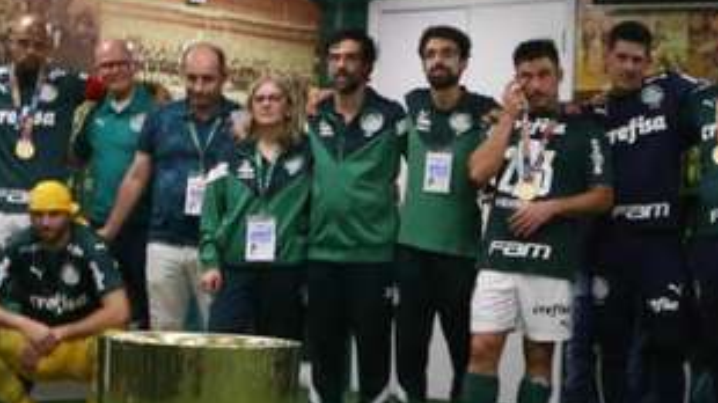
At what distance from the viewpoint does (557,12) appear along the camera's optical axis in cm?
1329

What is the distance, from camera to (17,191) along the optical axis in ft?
27.9

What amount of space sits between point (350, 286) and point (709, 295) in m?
1.39

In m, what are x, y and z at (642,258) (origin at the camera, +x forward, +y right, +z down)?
(7.25, 1.05, 0.21)

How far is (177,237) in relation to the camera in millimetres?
8322

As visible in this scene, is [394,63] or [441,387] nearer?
[441,387]

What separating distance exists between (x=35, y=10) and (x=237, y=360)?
9.75m

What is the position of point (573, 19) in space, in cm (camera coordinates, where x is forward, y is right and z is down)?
(1318, 143, -121)

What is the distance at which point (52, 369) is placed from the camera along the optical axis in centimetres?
787

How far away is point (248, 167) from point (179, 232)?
74 centimetres

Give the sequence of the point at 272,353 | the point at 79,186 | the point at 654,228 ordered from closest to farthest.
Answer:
the point at 272,353 → the point at 654,228 → the point at 79,186

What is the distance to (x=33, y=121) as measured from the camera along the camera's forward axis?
8539 mm

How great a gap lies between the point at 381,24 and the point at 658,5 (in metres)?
2.43

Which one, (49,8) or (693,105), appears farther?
(49,8)

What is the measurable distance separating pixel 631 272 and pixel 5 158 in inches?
113

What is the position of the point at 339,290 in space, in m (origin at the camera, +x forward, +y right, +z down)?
(7.61, -0.08, 0.35)

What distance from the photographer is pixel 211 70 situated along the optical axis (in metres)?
8.14

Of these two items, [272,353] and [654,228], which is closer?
[272,353]

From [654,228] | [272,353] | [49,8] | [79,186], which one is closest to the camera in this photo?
[272,353]

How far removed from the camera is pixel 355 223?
24.6 feet

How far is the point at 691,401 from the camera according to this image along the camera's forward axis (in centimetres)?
930

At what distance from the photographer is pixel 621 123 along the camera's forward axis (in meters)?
7.33

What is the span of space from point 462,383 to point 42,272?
1.77 meters
